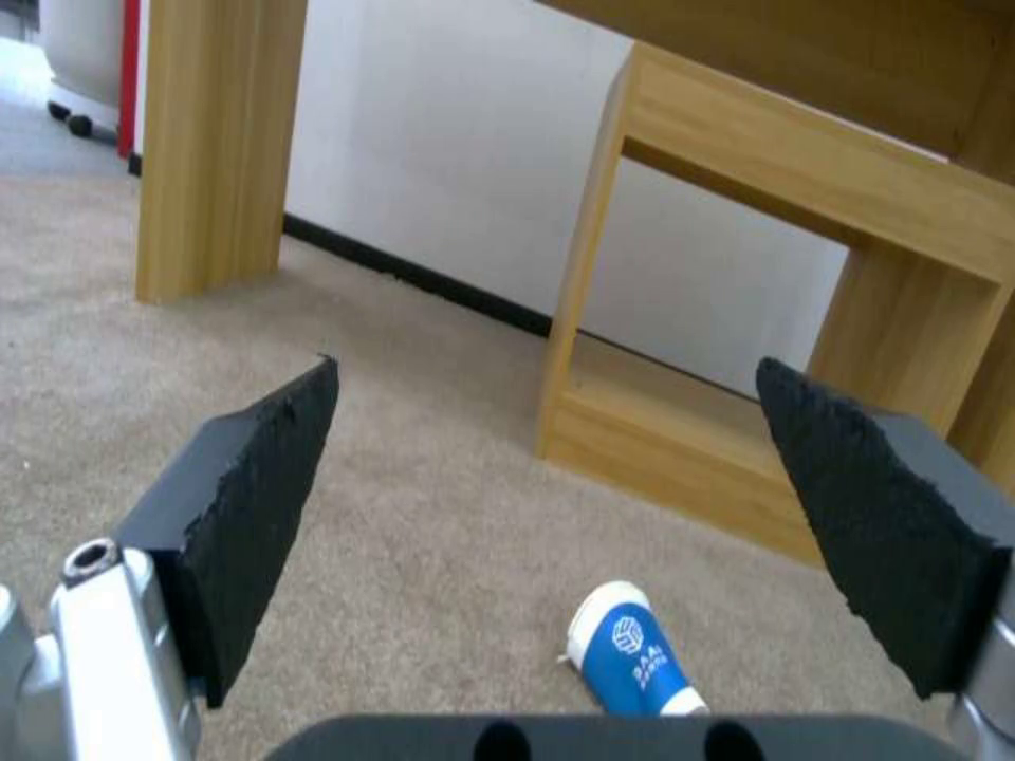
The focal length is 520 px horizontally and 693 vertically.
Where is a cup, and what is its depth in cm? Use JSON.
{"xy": [629, 649], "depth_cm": 46.7}
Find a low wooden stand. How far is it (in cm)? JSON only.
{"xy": [761, 316], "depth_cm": 140.4}
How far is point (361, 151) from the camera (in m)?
1.44
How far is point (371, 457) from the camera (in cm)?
73.1
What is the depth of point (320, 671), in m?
0.44
